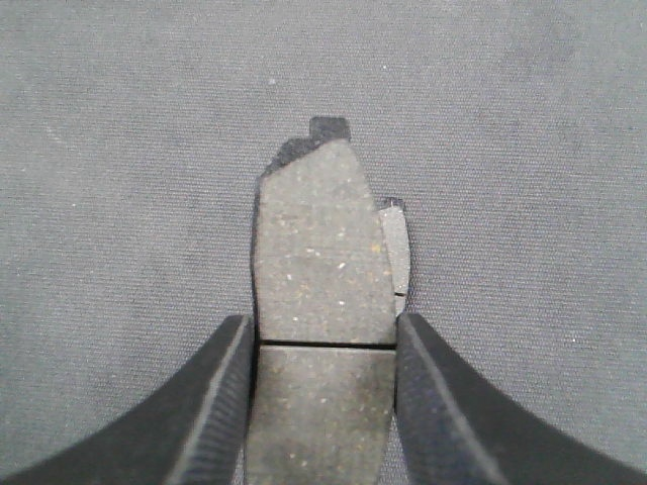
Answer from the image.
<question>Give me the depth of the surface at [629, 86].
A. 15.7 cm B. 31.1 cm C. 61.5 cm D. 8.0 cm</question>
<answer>B. 31.1 cm</answer>
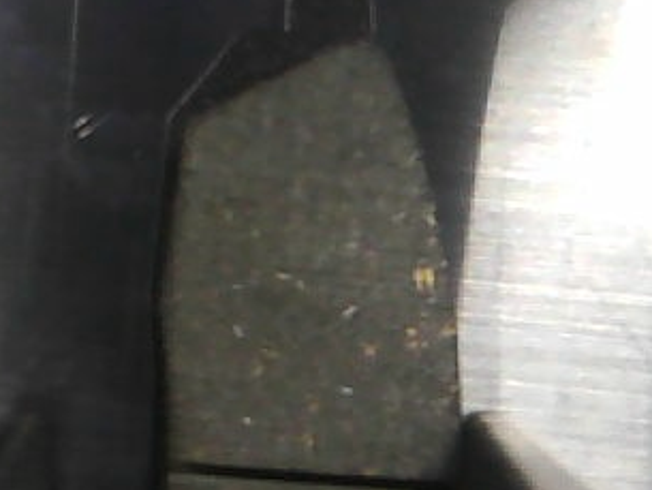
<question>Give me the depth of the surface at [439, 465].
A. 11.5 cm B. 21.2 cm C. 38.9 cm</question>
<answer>A. 11.5 cm</answer>
